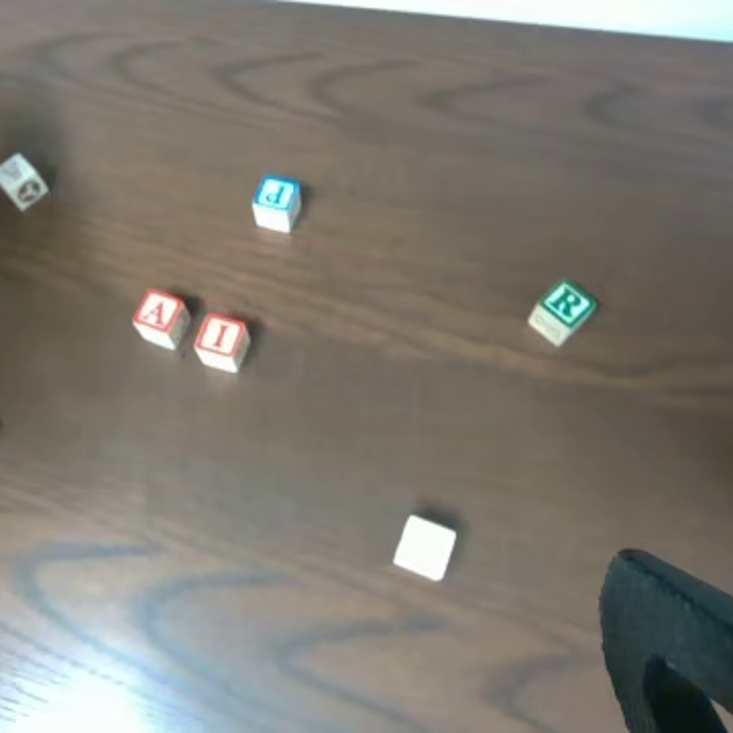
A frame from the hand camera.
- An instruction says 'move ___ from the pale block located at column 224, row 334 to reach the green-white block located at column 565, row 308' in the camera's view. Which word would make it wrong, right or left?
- left
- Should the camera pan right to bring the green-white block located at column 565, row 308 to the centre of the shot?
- yes
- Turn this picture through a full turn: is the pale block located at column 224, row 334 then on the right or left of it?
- left
